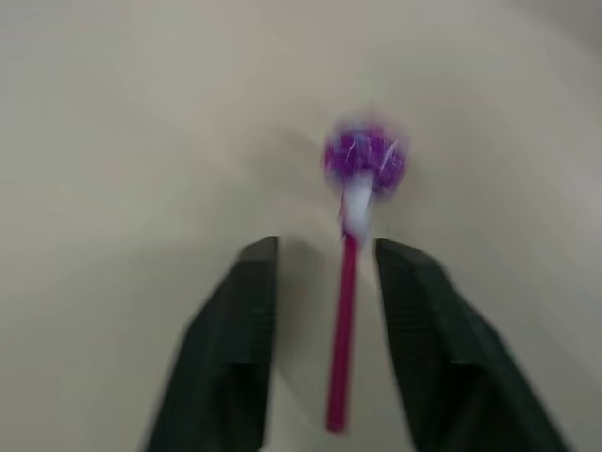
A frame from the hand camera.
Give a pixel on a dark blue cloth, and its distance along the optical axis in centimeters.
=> not visible
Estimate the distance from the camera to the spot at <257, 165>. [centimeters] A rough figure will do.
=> 12 cm
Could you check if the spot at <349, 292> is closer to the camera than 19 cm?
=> yes
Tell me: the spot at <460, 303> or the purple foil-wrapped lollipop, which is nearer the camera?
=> the spot at <460, 303>
